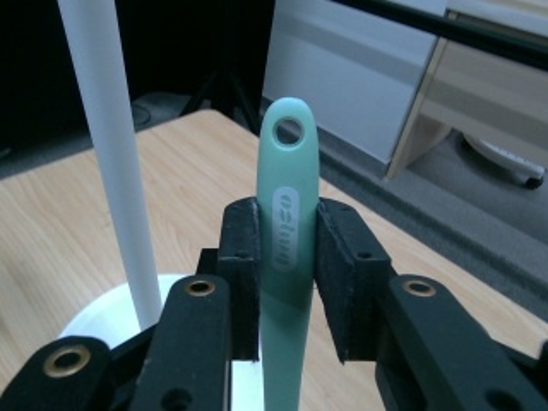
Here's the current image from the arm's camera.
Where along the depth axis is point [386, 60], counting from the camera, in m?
approximately 1.404 meters
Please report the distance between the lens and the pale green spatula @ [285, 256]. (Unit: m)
approximately 0.104 meters
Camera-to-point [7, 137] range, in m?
approximately 1.270 meters
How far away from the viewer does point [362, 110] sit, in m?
approximately 1.575 meters
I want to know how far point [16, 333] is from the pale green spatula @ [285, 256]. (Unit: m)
approximately 0.361 meters
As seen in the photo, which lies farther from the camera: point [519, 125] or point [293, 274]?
point [519, 125]
